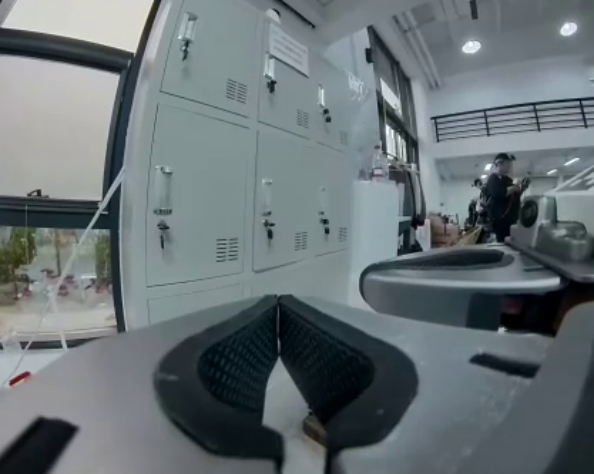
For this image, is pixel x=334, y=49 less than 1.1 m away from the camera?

No.

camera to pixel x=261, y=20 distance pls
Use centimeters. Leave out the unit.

50.1

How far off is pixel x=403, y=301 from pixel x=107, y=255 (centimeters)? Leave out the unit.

130.3

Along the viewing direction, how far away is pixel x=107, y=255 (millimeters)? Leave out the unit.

898

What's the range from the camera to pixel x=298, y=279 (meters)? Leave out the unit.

0.788

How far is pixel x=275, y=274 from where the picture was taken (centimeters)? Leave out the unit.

69.9

